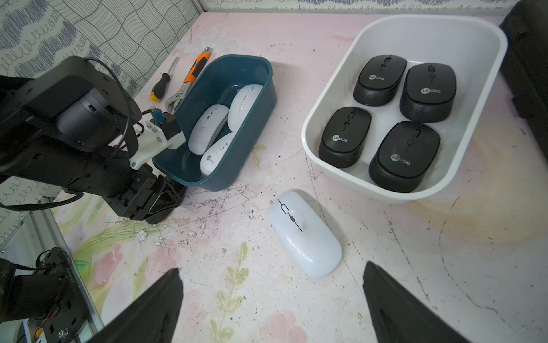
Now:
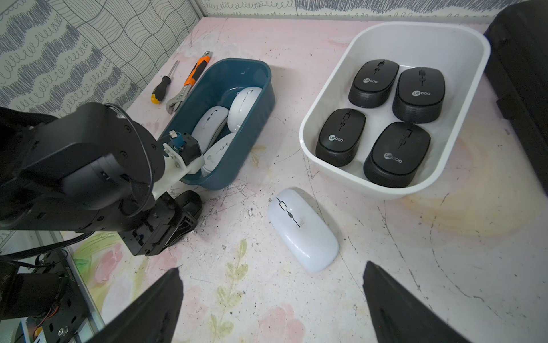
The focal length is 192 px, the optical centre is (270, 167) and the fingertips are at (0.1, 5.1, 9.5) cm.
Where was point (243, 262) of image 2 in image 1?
[243, 266]
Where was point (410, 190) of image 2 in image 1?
[419, 195]
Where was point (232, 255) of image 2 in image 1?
[232, 259]
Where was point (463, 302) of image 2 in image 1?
[475, 313]
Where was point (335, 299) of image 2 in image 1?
[339, 307]
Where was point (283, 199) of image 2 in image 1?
[284, 202]
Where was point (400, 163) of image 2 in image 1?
[408, 165]
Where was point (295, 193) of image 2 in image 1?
[297, 196]
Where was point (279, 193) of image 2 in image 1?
[281, 195]
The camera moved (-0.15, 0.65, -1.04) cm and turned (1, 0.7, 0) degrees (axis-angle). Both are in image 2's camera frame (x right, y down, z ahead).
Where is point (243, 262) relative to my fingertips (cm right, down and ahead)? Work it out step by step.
Match in image 1: (243, 266)
Lens distortion: small
Without the rotation = (243, 266) rotated by (-1, -0.7, 0) degrees = (240, 270)
Parallax in y = 270 - 262 = 8 px, too small to triangulate
Depth by eye ~ 28.4 cm
Right of the camera ~ -4.1 cm
Down from the camera ~ 13.1 cm
Offset = (right, down, depth) - fingertips = (-4.1, 13.1, 28.4) - (0.1, 5.1, 9.5) = (-4.2, 8.0, 18.9) cm
Is that point where the fingertips would close? no
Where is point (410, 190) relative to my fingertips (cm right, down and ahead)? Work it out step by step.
Match in image 1: (419, 195)
Lens distortion: small
Without the rotation = (419, 195) rotated by (-1, -0.7, 0) degrees = (416, 198)
Parallax in y = 198 - 190 = 8 px, too small to triangulate
Depth by eye ~ 19.2 cm
Right of the camera = (x - centre x) * depth / focal length = (410 - 270) * 19.2 / 192 = 14.0 cm
Down from the camera = (y - centre y) * depth / focal length = (190 - 167) * 19.2 / 192 = 2.3 cm
Offset = (right, down, depth) - fingertips = (14.0, 2.3, 19.2) - (0.1, 5.1, 9.5) = (13.9, -2.8, 9.7) cm
Is that point where the fingertips would close? no
